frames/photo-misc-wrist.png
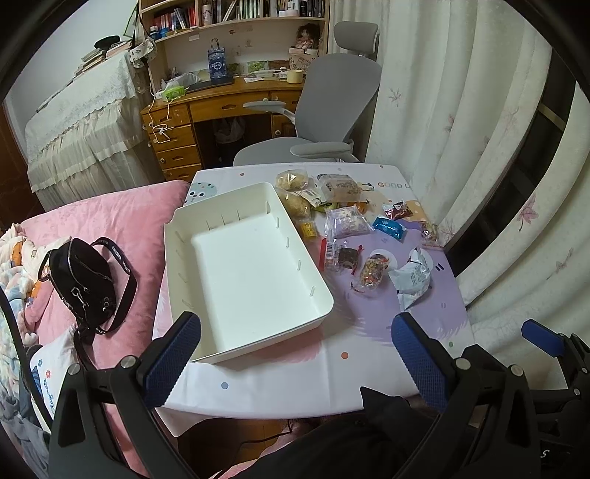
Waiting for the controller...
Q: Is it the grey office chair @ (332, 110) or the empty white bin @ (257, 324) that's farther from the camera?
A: the grey office chair
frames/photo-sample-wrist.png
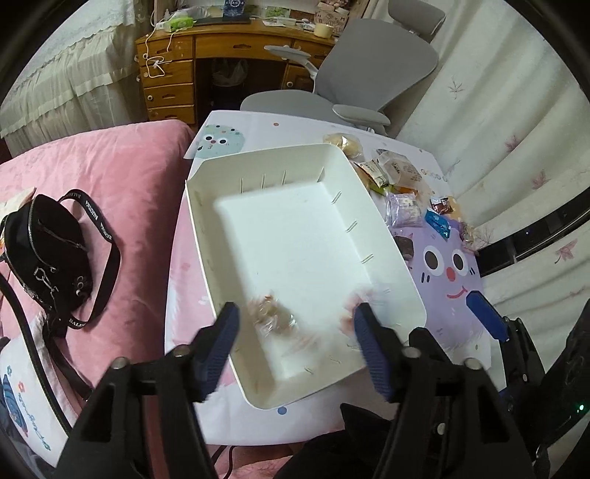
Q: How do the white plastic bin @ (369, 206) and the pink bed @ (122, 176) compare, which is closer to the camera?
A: the white plastic bin
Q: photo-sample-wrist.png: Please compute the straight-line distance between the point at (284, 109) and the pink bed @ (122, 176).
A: 65.8 cm
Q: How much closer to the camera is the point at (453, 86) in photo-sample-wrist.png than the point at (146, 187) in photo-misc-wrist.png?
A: 40.7 cm
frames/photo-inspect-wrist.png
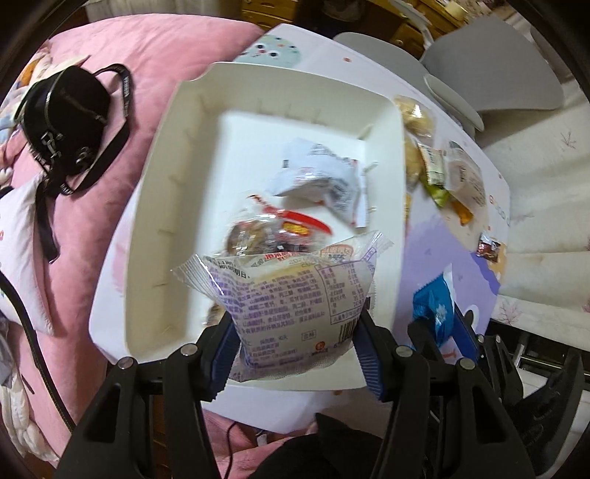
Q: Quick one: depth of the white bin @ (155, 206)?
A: 18.8 cm
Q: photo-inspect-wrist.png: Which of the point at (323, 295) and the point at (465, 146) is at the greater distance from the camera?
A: the point at (465, 146)
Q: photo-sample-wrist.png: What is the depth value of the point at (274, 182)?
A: 37.6 cm
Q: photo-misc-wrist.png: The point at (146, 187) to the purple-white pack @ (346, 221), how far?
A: 83.2 cm
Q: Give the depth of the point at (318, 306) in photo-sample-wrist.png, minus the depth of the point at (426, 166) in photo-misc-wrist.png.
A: -19.5 cm
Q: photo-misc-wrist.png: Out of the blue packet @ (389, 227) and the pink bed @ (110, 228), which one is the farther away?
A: the pink bed
